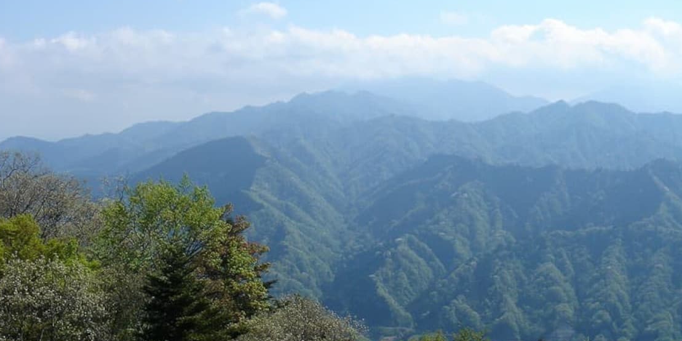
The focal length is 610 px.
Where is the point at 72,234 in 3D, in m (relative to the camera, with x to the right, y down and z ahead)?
(-28.71, 6.86, 65.11)

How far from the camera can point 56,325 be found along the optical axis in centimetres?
2939

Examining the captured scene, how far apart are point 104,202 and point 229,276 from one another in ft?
90.2

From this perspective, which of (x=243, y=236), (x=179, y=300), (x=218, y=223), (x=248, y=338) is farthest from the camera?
(x=243, y=236)

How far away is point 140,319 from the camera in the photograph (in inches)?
1263

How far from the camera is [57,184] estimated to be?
71937mm

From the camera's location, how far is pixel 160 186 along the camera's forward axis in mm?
46109

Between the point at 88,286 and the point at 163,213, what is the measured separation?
14.0 meters

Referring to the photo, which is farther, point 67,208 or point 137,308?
point 67,208

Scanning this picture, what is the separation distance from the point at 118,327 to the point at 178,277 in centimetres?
432

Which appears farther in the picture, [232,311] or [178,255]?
[232,311]

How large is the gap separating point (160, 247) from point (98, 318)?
11305 millimetres

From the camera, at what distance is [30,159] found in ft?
260

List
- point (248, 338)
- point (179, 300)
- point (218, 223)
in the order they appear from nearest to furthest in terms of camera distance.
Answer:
1. point (179, 300)
2. point (248, 338)
3. point (218, 223)

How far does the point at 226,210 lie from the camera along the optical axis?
54815 mm

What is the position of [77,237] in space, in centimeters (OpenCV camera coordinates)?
(-2743, 702, 6351)

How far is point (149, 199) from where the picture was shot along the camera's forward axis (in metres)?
45.5

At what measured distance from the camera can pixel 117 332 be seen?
103 ft

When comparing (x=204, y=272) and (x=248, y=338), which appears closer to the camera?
(x=248, y=338)

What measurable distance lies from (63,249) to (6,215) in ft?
87.3

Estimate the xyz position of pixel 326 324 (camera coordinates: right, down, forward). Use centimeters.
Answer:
(-113, 1173, 4650)

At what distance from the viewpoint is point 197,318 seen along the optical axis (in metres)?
30.9

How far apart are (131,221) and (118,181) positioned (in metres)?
23.7
